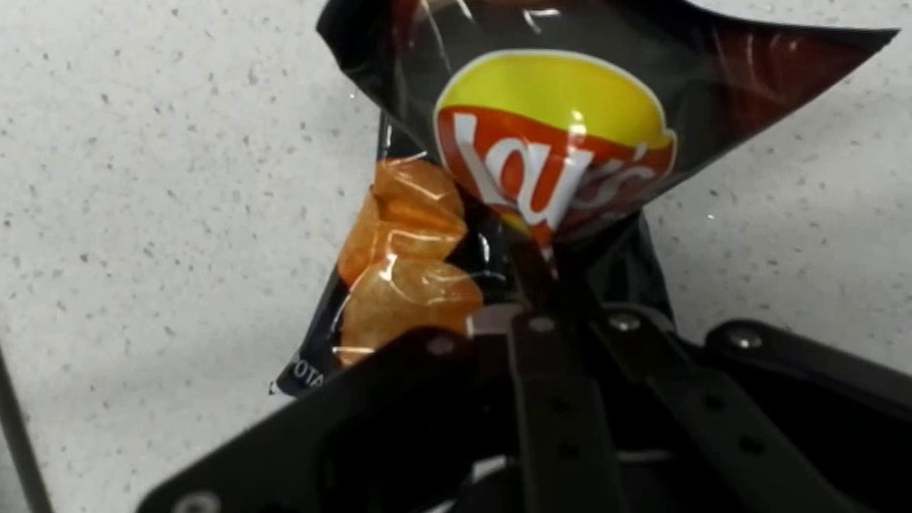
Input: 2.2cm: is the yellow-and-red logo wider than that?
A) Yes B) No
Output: A)
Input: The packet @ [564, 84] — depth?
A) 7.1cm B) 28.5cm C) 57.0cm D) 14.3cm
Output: D)
